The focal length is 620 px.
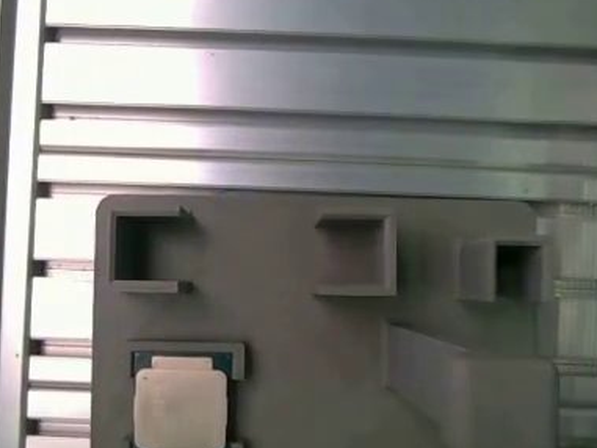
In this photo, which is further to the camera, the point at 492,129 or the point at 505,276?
the point at 492,129

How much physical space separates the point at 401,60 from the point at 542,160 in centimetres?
8.8

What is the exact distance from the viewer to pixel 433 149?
1.059 ft

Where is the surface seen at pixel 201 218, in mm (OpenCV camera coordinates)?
(-48, -3, 307)

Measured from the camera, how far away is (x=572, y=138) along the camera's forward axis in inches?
12.88

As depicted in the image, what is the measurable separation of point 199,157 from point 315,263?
80 mm

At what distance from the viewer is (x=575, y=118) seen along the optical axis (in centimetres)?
32.8

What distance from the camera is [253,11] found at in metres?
0.32

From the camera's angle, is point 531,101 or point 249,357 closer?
point 249,357

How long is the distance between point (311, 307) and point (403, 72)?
128mm

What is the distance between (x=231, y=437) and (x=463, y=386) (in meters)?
0.16

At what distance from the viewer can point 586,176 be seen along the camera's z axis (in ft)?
1.07

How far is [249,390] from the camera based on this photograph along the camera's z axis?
30.0 cm

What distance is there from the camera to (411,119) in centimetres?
32.3

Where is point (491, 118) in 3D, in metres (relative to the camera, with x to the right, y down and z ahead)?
(0.098, -0.053, 0.325)

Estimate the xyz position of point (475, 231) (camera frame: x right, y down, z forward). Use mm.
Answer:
(87, 4, 314)

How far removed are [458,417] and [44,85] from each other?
25.8 cm

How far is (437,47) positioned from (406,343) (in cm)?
15.7

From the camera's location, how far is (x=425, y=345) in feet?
0.75

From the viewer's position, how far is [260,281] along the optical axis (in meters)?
0.30

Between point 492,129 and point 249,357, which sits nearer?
point 249,357
